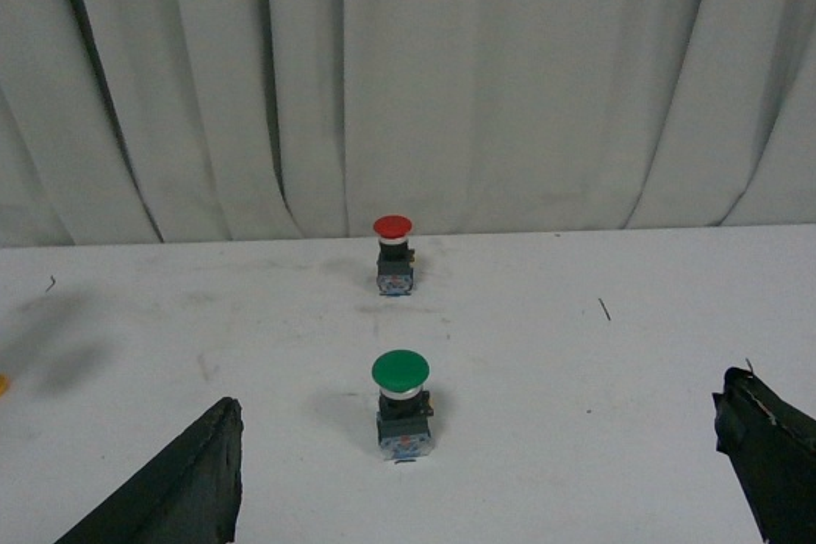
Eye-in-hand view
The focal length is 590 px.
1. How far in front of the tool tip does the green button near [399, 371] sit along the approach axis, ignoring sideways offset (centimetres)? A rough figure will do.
23 centimetres
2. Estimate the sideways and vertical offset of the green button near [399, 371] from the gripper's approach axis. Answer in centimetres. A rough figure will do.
left 2 centimetres, then down 19 centimetres
